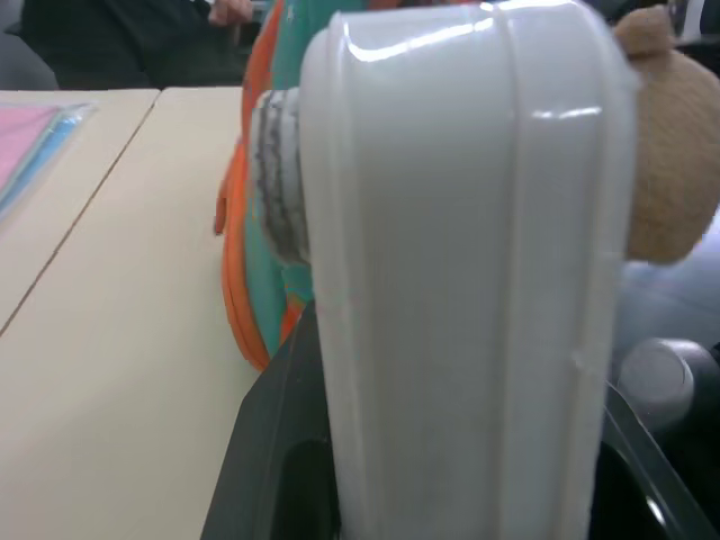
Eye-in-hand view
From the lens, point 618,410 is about 68 mm away.
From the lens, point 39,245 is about 307 mm away.
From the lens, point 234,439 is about 61 mm away.
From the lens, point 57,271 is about 291 mm away.
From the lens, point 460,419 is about 59 mm away.
